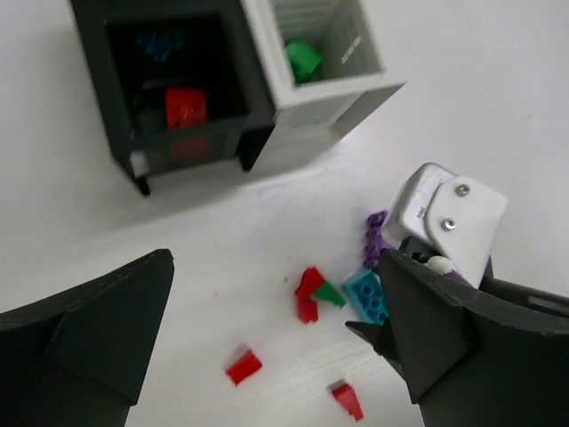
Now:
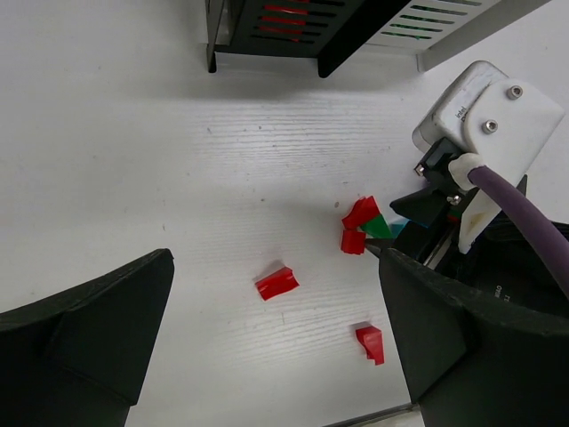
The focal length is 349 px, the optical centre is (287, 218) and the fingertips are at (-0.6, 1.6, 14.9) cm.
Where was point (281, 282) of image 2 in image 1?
[249, 364]
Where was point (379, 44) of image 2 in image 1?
[289, 130]
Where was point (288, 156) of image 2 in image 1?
[231, 249]
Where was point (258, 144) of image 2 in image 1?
[201, 248]
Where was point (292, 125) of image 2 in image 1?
[228, 222]
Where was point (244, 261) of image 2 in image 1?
[209, 355]
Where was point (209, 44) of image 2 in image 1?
[133, 179]
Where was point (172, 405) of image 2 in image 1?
out of view
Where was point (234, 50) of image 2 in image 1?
[160, 172]
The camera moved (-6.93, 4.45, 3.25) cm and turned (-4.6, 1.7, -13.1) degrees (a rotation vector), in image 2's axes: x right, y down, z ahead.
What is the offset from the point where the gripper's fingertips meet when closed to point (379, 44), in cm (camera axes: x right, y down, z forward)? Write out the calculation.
Same point in image 1: (289, 130)
Lens distortion: small
With the camera's turn undone = (289, 130) rotated by (4.6, -1.7, 13.1) degrees = (302, 101)
Disparity in x = 302 - 379 = -77 px
Pixels from centre = 302 - 287 = 15 px
Depth = (focal length × move right - pixels from centre × move ahead) / disparity = (349 × (-6.93) - 15 × 3.25) / (-77) = (-2418.57 - 48.75) / (-77) = -2467.32 / (-77) = 32.0 cm
Right of the camera ≈ 8.6 cm
Down from the camera ≈ -16.0 cm
From the fingertips = (right, down, depth) - fingertips = (8.6, -16.0, 32.0) - (-0.6, 1.6, 14.9) = (9.2, -17.6, 17.1) cm
Between the fingers? no
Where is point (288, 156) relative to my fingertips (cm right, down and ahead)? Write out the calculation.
Same point in image 1: (231, 249)
Lens distortion: small
With the camera's turn undone = (231, 249) rotated by (4.6, -1.7, 13.1) degrees = (218, 207)
Disparity in x = 218 - 288 = -70 px
Pixels from centre = 218 - 287 = -69 px
Depth = (focal length × move right - pixels from centre × move ahead) / disparity = (349 × (-6.93) - (-69) × 3.25) / (-70) = (-2418.57 - (-224.25)) / (-70) = -2194.32 / (-70) = 31.3 cm
Right of the camera = (x - centre x) × depth / focal length = (288 - 287) × 31.3 / 349 = 0.1 cm
Down from the camera = (y - centre y) × depth / focal length = (156 - 218) × 31.3 / 349 = -5.6 cm
From the fingertips = (right, down, depth) - fingertips = (0.1, -5.6, 31.3) - (-0.6, 1.6, 14.9) = (0.7, -7.2, 16.4) cm
Between the fingers? no
